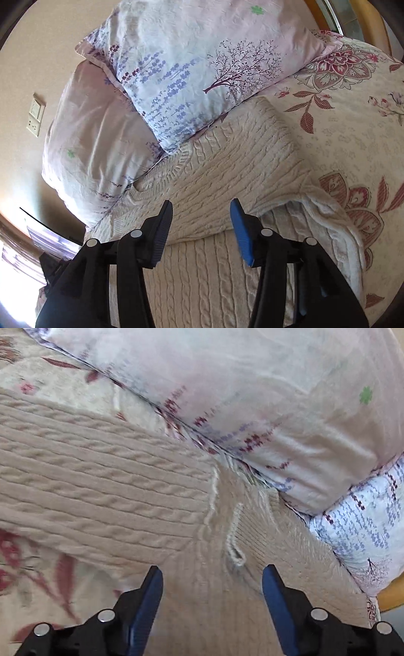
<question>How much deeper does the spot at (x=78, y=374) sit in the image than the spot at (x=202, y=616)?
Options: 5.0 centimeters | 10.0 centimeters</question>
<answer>5.0 centimeters</answer>
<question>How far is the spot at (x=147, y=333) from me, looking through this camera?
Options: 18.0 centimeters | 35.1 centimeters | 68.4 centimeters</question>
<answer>18.0 centimeters</answer>
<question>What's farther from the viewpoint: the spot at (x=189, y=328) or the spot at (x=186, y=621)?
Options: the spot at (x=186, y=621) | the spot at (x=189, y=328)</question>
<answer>the spot at (x=189, y=328)</answer>
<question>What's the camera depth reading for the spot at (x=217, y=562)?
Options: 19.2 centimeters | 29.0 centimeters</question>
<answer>19.2 centimeters</answer>
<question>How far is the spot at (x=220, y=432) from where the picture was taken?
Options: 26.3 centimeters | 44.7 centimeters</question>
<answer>26.3 centimeters</answer>
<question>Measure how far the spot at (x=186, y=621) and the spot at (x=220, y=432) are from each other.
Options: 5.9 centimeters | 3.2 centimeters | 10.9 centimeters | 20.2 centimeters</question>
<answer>20.2 centimeters</answer>
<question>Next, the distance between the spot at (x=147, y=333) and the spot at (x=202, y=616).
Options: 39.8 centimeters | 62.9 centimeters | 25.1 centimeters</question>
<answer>25.1 centimeters</answer>
